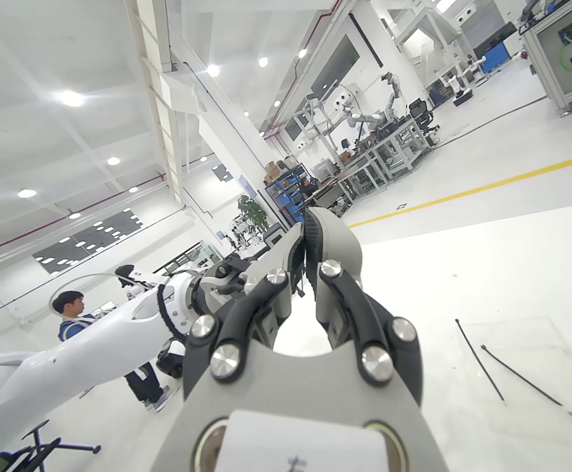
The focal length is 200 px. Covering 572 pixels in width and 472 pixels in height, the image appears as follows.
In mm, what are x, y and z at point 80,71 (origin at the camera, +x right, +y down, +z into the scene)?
(-3519, -2363, 3123)

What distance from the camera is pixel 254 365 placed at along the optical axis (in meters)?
0.064

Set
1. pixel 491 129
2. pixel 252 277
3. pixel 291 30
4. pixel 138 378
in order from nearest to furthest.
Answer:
pixel 252 277 → pixel 138 378 → pixel 491 129 → pixel 291 30

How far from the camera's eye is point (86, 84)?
3324 mm

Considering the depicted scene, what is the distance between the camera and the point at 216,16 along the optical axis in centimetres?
326.6

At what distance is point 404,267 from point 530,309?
235 millimetres

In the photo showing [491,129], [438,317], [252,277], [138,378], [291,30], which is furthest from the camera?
[291,30]

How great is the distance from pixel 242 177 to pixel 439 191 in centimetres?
331.3

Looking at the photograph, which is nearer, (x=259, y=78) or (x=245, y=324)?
(x=245, y=324)

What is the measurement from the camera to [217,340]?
0.070 meters

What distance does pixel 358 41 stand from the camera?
4737 millimetres

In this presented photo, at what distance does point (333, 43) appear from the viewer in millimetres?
4954

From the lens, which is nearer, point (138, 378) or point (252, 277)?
point (252, 277)

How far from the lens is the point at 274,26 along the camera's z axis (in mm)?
4025

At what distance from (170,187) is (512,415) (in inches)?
309.41

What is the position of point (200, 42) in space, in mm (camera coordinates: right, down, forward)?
(-1782, -3106, 3465)

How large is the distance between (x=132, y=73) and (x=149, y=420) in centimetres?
520.2

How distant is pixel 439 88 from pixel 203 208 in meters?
7.478

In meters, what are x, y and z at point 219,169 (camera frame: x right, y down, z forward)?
(-2.719, -1.678, 6.448)

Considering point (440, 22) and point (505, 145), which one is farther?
point (440, 22)

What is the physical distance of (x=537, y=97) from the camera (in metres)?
2.677

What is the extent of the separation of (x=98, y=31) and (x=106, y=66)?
2.122 feet

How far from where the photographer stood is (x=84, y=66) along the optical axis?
121.93 inches
